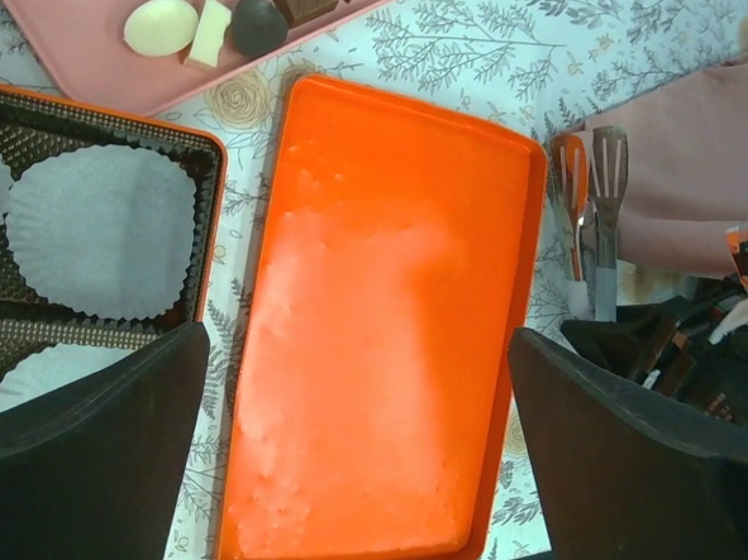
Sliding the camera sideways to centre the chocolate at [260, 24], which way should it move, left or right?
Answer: left
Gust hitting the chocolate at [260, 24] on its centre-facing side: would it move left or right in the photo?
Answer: left
